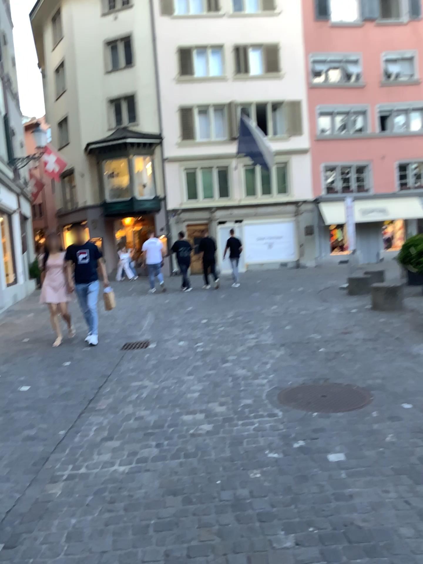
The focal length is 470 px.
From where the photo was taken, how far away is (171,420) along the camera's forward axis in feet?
11.2

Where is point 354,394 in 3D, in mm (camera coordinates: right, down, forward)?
(1122, 923, 3635)

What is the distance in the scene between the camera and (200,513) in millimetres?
2219

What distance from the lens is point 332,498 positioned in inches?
88.0

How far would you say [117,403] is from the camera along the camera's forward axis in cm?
393

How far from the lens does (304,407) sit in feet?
11.3

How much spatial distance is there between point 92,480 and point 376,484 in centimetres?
153

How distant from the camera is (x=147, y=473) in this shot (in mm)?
2652

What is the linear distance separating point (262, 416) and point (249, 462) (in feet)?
2.31

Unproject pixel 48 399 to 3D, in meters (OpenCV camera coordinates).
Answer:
(-1.44, 1.09, 4.14)

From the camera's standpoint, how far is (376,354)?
461 centimetres

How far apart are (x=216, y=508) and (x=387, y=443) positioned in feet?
3.86

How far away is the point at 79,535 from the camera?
2.14 meters

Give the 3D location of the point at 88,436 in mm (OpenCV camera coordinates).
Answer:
(-857, 1124, 3270)

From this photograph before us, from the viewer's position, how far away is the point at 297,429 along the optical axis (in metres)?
3.07
